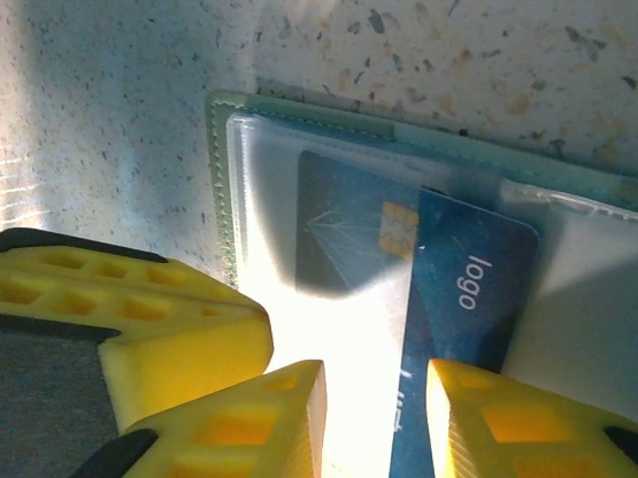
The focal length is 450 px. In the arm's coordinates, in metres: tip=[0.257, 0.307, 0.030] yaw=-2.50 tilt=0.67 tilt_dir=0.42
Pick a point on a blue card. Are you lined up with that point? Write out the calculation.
Blue card: at (471, 279)
Where the gripper would land if it went straight down: (405, 356)
Gap right in the image ≈ 0.014 m
Gap up in the image ≈ 0.024 m
Image right, in the arm's axes = (cos(yaw), sin(yaw)) = (cos(-2.50), sin(-2.50)) = (-0.801, -0.598)
Image up, in the arm's axes = (-sin(yaw), cos(yaw)) = (0.598, -0.801)
Move = gap right × image right + gap up × image up = 0.014 × (-0.801, -0.598) + 0.024 × (0.598, -0.801) = (0.003, -0.028) m
Goal = tip + move = (0.257, 0.307) + (0.003, -0.028) = (0.260, 0.279) m
Distance to move = √(0.003² + (-0.028)²) = 0.028 m
Lined up (within 0.02 m)? 0.028 ≥ 0.02, so no
